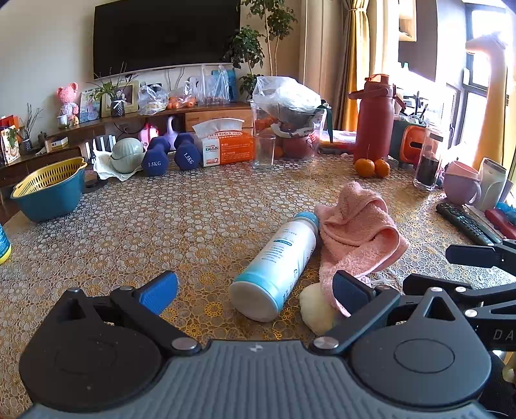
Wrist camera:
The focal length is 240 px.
1. If the camera moved only as far as the white bottle seen at (x=277, y=262) is away, would it still fall short of the red flask? Format: JSON
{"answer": "yes"}
2. With scissors working up from the picture's bottom, which of the white bottle seen at (x=277, y=262) or the red flask do they reach first? Format: JSON
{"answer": "the white bottle"}
3. If the robot finishes with the red flask and moves on to the yellow strainer, is its sideways motion in the image to the right or left? Format: JSON
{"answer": "left"}
4. With view-space z negative in front of the camera, would the red flask or the yellow strainer have a z of smaller magnitude? Answer the red flask or the yellow strainer. Format: JSON
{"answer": "the yellow strainer"}
5. If this photo were mirrored left-to-right, would the yellow strainer then appear to the left of the white bottle seen at (x=277, y=262)? Format: JSON
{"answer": "no"}
6. With y measured upward from the image's bottom edge, is the y of the yellow strainer less than the y of the red flask? Format: JSON
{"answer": "yes"}
